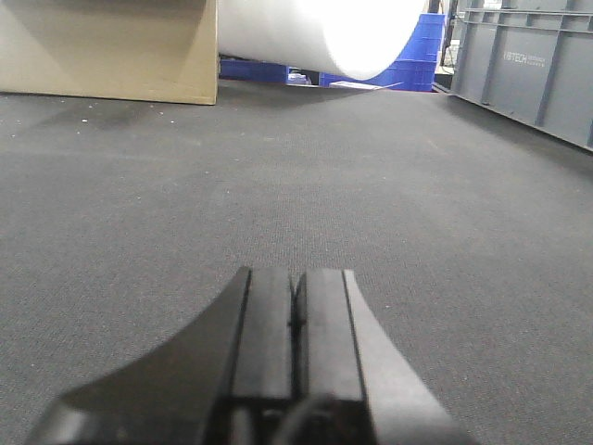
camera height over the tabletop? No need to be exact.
The camera is at 208 mm.

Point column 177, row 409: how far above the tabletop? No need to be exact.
It's 159 mm up.

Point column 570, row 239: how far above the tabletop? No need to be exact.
Its height is 0 mm.

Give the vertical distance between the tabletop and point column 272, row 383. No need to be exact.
Its height is 152 mm.

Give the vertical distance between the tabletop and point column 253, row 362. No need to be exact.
It's 152 mm up.

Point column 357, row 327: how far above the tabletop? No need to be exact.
Its height is 152 mm.

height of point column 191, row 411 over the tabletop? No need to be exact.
Its height is 159 mm.

